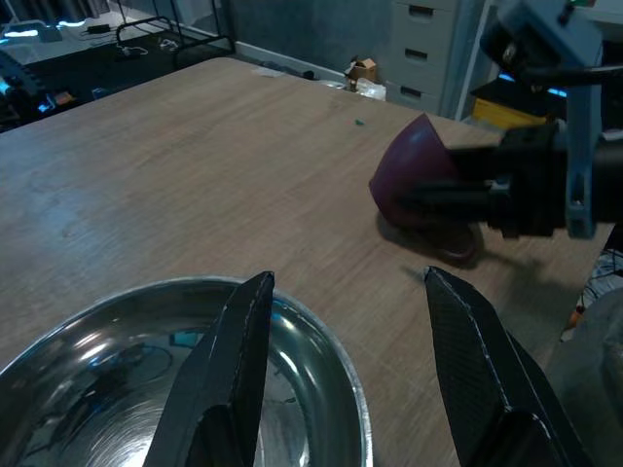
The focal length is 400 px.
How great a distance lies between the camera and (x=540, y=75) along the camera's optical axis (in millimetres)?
181

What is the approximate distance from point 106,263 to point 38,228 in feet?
0.32

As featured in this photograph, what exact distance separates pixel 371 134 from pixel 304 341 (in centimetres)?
33.9

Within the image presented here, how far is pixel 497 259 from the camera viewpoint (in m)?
0.32

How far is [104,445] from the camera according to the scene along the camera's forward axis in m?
0.20

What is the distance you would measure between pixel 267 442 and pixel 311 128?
38.4cm

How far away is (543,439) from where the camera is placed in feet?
0.21

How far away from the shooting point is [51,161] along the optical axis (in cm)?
46.1

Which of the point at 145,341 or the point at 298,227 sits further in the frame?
the point at 298,227

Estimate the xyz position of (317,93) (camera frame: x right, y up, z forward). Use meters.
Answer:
(0.002, 0.204, 0.581)

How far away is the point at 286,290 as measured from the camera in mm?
302

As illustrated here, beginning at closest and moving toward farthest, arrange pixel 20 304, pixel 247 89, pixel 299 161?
pixel 20 304 < pixel 299 161 < pixel 247 89

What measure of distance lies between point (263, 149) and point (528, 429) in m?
0.43

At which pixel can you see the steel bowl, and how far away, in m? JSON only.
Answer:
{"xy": [146, 390], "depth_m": 0.215}

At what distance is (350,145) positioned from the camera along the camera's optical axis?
0.47 metres

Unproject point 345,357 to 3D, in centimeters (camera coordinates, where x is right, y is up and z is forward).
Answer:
(1.3, -5.8, 18.2)

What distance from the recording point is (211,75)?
652mm

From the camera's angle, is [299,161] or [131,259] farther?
[299,161]
